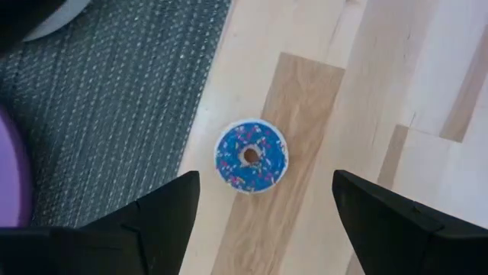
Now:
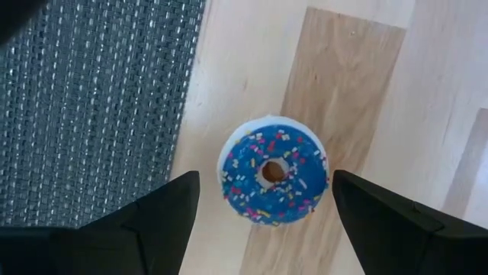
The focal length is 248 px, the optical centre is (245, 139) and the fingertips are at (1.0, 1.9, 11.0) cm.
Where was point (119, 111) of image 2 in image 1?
[154, 110]
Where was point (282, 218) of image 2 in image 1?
[253, 185]
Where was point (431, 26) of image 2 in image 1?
[362, 68]
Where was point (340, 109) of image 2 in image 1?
[300, 118]
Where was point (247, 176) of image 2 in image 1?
[232, 154]
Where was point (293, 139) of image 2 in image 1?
[263, 131]
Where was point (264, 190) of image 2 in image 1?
[243, 165]
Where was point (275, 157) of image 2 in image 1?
[251, 143]
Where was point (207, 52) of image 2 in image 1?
[215, 76]
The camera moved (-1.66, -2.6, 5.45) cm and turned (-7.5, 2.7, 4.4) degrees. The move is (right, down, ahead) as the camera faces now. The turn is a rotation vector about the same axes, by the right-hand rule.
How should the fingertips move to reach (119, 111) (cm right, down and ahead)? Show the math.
Same point in image 1: (154, 110)
Lens distortion: small
With the camera's turn undone = (154, 110) rotated by (7.5, -2.7, -4.4) degrees = (135, 83)
Disparity in y = 83 - 111 = -28 px
Pixels from centre = 83 - 139 = -56 px
Depth = (focal length * move down - pixels from centre * move ahead) / disparity = (248 * (-2.6) - (-56) * 5.45) / (-28) = (-644.8 - (-305.2)) / (-28) = -339.6 / (-28) = 12.1 cm
Right of the camera = (x - centre x) * depth / focal length = (119 - 245) * 12.1 / 248 = -6.1 cm
Down from the camera = (y - centre y) * depth / focal length = (111 - 139) * 12.1 / 248 = -1.4 cm
Offset = (right, down, depth) - fingertips = (-6.1, -1.4, 12.1) - (1.0, 1.9, 11.0) = (-7.1, -3.3, 1.1) cm
Between the fingers? no
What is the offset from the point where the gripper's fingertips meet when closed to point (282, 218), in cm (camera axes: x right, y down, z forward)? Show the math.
Same point in image 1: (253, 185)
Lens distortion: small
With the camera's turn undone = (253, 185) rotated by (7.5, -2.7, -4.4) degrees = (243, 152)
Disparity in y = 152 - 218 = -66 px
Pixels from centre = 152 - 139 = 13 px
Depth = (focal length * move down - pixels from centre * move ahead) / disparity = (248 * (-2.6) - 13 * 5.45) / (-66) = (-644.8 - 70.85) / (-66) = -715.65 / (-66) = 10.8 cm
Right of the camera = (x - centre x) * depth / focal length = (282 - 245) * 10.8 / 248 = 1.6 cm
Down from the camera = (y - centre y) * depth / focal length = (218 - 139) * 10.8 / 248 = 3.4 cm
Offset = (right, down, depth) - fingertips = (1.6, 3.4, 10.8) - (1.0, 1.9, 11.0) = (0.6, 1.5, -0.2) cm
Between the fingers? maybe
